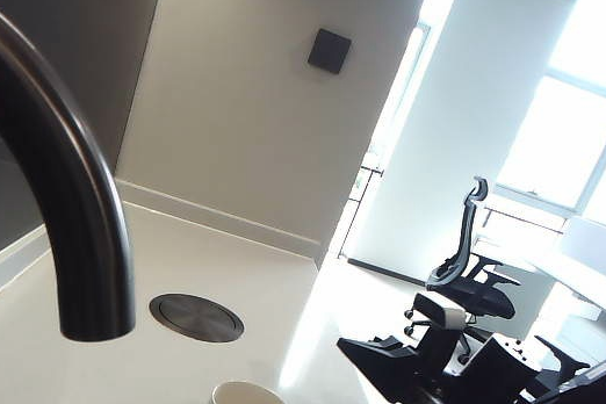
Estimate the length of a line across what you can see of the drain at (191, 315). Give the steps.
Real span ≈ 16.3 cm
Endpoints: (150, 302), (241, 332)
Span in the image = √((241 - 150)² + (332 - 302)²) = 96 px
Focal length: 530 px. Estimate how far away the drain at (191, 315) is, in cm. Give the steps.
Distance from the camera = focal length · real span / span in the image = 530 · 16.3 / 96 = 90.0 cm
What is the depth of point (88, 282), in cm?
15.9
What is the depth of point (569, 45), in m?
3.40
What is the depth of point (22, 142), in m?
0.15
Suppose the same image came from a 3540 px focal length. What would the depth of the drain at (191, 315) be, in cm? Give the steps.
Distance from the camera = focal length · real span / span in the image = 3540 · 16.3 / 96 = 601.1 cm
